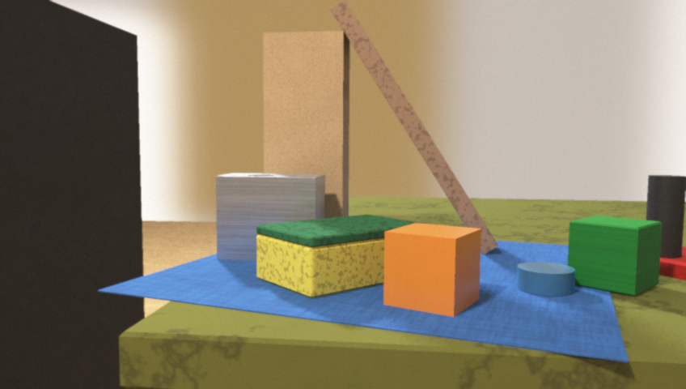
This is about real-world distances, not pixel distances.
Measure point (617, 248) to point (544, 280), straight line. 5.2cm
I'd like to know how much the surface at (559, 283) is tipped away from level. 90 degrees
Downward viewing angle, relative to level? 5 degrees
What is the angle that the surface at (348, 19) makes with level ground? 90 degrees
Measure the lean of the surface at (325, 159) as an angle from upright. 0 degrees
